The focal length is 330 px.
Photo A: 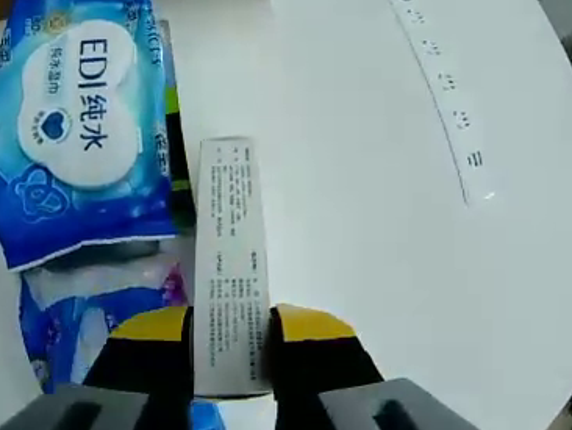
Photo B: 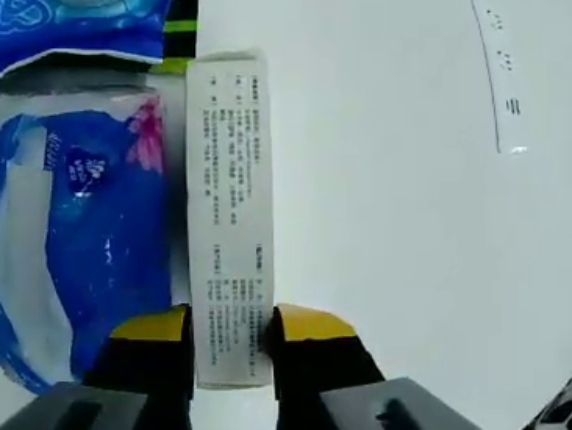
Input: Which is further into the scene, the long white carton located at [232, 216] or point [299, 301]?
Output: point [299, 301]
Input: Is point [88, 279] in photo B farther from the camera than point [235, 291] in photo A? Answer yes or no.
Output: no
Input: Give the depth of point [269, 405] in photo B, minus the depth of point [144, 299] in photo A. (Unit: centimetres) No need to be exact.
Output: 4 cm
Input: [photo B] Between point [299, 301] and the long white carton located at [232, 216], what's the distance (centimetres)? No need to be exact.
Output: about 10 cm
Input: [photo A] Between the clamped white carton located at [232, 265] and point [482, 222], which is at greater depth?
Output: point [482, 222]
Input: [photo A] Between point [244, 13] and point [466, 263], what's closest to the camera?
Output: point [244, 13]
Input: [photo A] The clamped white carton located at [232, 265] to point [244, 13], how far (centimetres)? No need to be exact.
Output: about 22 cm
